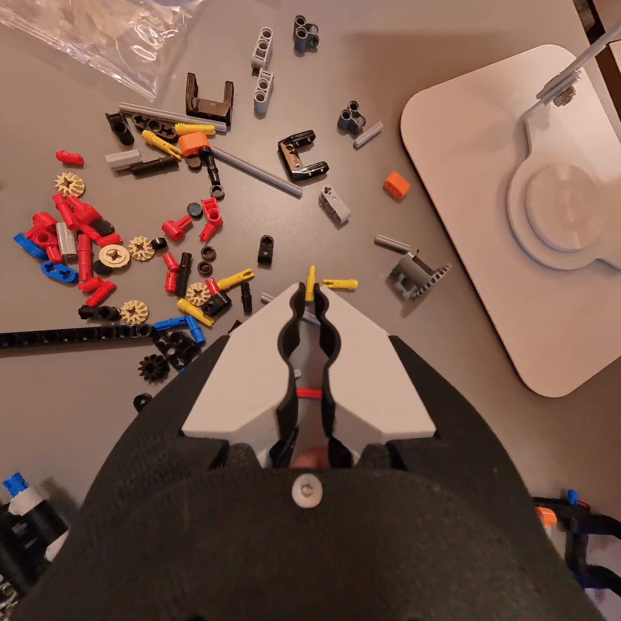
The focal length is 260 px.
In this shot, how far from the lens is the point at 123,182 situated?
0.14 meters

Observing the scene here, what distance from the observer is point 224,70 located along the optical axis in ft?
0.51

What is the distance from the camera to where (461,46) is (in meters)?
0.19

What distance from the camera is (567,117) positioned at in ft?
0.62

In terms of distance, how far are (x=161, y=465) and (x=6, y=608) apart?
11.7 centimetres

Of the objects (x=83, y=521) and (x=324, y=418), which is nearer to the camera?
(x=83, y=521)

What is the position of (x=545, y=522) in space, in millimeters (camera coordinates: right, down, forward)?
(137, 124, 152)

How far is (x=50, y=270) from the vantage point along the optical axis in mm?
132

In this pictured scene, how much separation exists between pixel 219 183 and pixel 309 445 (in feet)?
0.52

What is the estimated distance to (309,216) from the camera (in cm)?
16.0

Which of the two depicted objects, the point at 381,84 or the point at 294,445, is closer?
the point at 294,445

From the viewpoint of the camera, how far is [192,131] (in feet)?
0.48

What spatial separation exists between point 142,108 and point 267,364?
0.16 metres

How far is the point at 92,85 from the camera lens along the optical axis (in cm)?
14.2

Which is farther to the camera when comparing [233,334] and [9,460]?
[9,460]

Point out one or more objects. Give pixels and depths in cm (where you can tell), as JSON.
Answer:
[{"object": "tabletop", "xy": [336, 84], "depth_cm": 16.8}, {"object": "long black beam", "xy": [74, 334], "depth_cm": 12.8}, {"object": "red axle", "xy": [309, 392], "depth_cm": 14.8}, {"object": "yellow pin", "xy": [310, 283]}]

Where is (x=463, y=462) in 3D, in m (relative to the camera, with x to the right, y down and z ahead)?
(0.034, 0.034, 0.058)

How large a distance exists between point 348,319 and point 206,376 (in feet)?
0.18
